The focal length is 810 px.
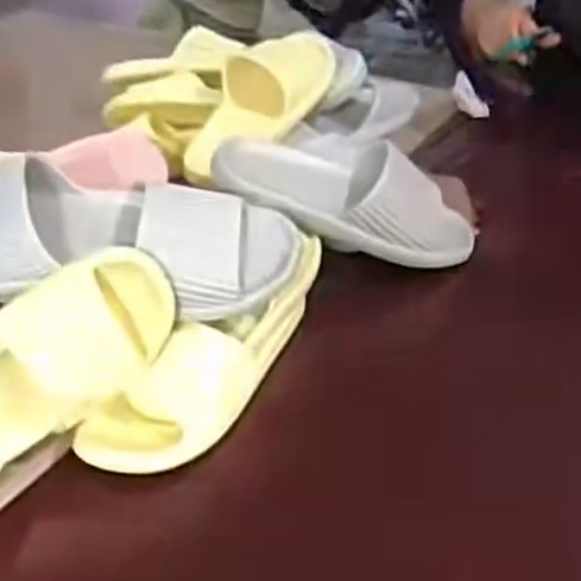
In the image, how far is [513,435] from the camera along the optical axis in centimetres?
76.7

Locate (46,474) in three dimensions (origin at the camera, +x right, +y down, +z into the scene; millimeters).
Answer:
(-193, 146, 633)

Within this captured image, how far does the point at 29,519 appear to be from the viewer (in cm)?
62.9

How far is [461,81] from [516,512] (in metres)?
0.594

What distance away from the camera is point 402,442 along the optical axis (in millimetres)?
778

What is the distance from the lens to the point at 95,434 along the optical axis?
632mm

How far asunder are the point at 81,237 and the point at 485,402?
411 millimetres

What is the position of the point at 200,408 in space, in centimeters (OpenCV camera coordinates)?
(-7.2, 9.3, 63.8)

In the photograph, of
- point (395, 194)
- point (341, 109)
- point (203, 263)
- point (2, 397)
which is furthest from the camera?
point (341, 109)

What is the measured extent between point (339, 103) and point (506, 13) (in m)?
0.292

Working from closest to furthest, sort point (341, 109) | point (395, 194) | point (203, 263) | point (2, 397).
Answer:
point (2, 397) → point (203, 263) → point (395, 194) → point (341, 109)

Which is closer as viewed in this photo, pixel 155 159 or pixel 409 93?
pixel 155 159

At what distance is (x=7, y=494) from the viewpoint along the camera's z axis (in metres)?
0.614

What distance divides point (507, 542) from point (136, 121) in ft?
2.092

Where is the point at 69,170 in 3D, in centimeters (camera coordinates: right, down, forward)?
(-22.0, -11.9, 79.4)

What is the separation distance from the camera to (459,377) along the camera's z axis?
800mm

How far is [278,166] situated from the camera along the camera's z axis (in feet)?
2.615

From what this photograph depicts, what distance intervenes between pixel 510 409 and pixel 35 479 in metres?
0.437

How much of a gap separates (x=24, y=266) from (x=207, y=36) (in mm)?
587

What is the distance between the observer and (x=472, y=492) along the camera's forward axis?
0.757 meters

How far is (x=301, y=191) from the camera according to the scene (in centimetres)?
79.7

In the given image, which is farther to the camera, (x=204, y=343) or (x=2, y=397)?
(x=204, y=343)

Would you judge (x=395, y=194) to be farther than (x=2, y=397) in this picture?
Yes
